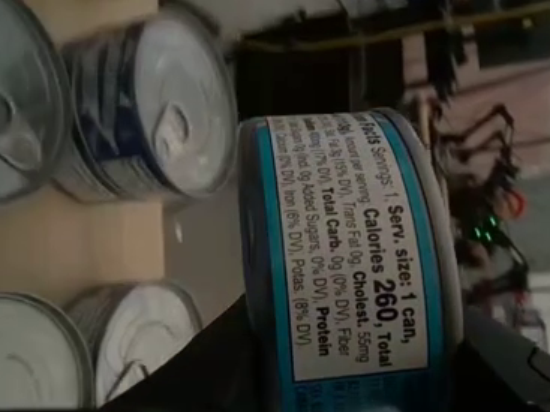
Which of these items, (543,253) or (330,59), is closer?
(330,59)

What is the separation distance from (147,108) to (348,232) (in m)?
0.146

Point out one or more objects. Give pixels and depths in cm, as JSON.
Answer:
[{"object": "blue-and-white label", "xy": [355, 270], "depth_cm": 7.7}, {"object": "labelled side wall", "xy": [351, 319], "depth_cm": 7.6}]

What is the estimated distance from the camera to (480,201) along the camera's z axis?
3.117 metres

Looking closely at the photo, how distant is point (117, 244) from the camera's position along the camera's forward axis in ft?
0.886

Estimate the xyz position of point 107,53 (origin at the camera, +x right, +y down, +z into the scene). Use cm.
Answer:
(-7.1, -6.5, 21.0)

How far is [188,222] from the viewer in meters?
1.814

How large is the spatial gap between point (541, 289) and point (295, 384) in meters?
4.396

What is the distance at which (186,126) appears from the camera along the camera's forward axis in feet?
0.744

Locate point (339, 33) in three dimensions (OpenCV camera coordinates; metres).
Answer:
(0.283, -0.753, 2.141)

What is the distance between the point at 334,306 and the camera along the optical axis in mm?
76

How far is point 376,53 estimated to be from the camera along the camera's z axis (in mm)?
2738

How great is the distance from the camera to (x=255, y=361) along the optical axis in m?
0.076

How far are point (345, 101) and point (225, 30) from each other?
647 millimetres

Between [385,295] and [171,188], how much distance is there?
0.518 ft

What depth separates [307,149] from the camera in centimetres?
8.9

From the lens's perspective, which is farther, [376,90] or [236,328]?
[376,90]

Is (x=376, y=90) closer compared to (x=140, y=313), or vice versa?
(x=140, y=313)
